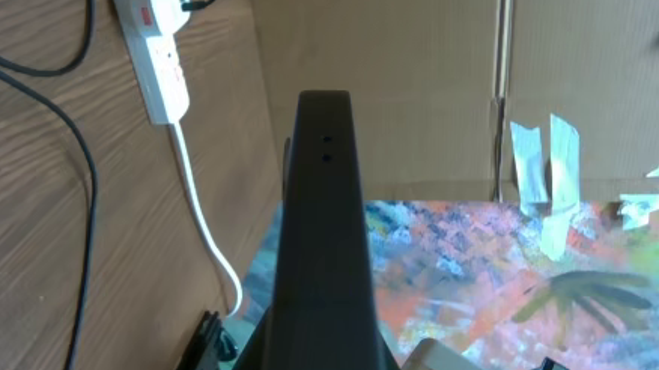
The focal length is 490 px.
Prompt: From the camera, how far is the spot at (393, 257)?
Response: Approximately 44.2 inches.

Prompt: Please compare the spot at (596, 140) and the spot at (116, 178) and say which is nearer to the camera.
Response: The spot at (116, 178).

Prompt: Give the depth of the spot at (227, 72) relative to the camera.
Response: Approximately 30.0 inches.

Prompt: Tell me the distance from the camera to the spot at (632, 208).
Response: Approximately 37.6 inches.

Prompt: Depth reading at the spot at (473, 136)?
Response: Approximately 36.7 inches.

